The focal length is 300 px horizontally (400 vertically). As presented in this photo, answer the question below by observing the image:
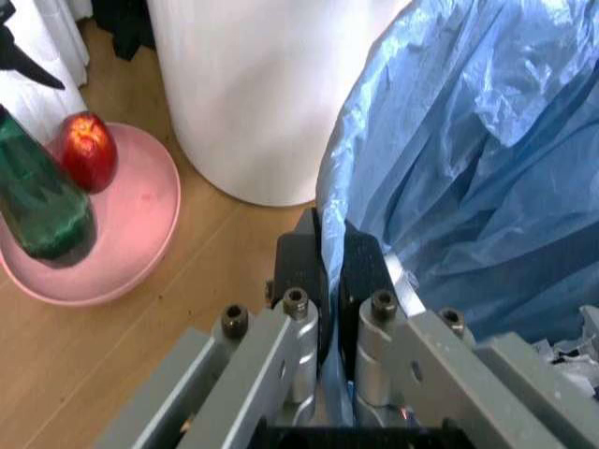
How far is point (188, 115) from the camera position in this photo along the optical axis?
0.410 meters

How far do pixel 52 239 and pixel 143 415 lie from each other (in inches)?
14.82

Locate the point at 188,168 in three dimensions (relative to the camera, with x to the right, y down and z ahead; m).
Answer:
(-0.177, -0.069, 0.485)

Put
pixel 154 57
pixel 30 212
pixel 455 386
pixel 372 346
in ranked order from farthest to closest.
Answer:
pixel 154 57 > pixel 30 212 > pixel 372 346 > pixel 455 386

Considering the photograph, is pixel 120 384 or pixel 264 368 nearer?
pixel 264 368

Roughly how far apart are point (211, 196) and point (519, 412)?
1.508 ft

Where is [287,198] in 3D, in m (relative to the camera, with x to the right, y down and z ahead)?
(-0.018, -0.032, 0.468)

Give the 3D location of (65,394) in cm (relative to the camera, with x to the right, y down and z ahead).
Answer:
(-26.8, 14.4, 34.5)

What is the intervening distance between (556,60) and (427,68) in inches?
3.00

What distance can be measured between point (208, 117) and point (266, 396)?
36.3cm

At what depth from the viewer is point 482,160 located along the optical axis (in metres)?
0.205

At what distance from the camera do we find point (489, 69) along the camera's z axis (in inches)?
6.80

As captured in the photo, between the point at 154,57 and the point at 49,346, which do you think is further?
the point at 154,57

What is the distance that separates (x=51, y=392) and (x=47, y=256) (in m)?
0.116

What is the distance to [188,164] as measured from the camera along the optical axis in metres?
0.488

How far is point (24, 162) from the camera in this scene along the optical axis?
29.9 centimetres

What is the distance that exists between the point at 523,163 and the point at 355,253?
16.5 cm

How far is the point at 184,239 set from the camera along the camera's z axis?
1.450 feet

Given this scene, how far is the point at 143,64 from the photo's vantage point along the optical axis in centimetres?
54.6

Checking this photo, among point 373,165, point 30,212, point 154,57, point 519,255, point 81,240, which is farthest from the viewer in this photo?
point 154,57

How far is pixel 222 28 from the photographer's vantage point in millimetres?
298

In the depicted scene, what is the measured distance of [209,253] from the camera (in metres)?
0.442

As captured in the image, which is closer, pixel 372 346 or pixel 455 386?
pixel 455 386
